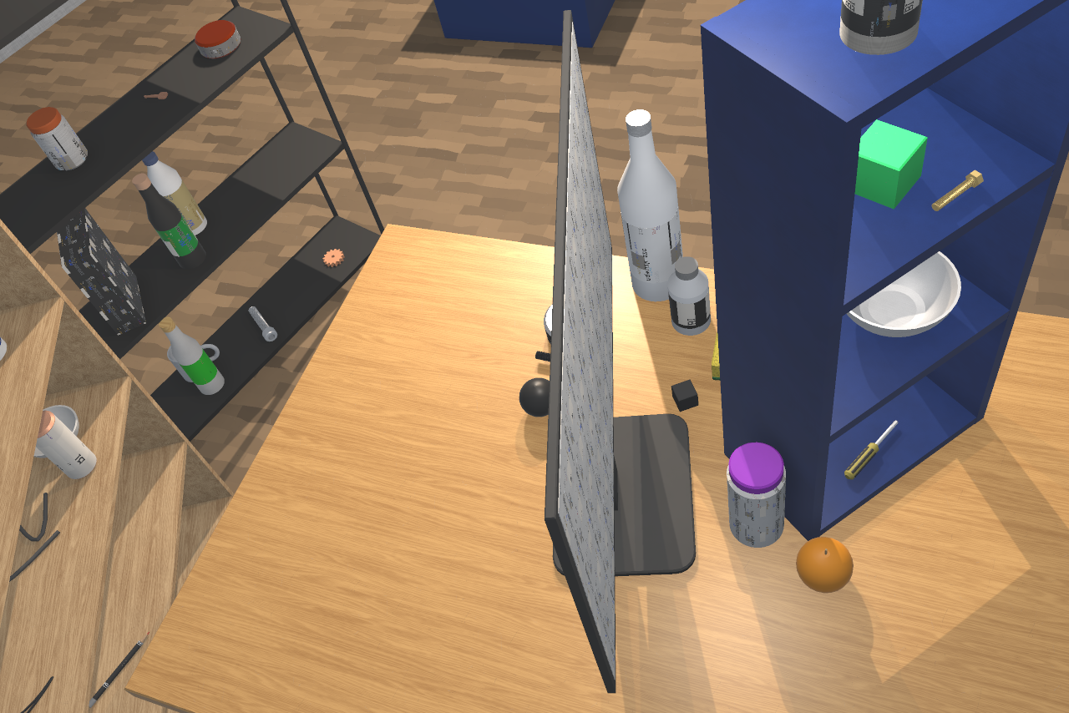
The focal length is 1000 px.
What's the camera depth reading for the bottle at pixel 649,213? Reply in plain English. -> I'd estimate 1.28 m.
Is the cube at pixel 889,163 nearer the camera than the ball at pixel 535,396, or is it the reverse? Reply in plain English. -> It's the cube.
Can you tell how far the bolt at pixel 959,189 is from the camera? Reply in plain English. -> It's about 0.87 m away.
